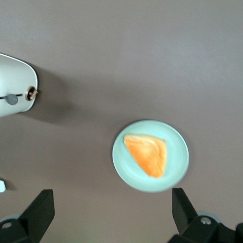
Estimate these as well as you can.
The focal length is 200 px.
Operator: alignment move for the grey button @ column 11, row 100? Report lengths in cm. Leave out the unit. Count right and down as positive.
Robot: (-24.0, -5.6)
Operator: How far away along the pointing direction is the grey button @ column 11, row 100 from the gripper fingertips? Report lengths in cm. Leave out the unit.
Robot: 28.2
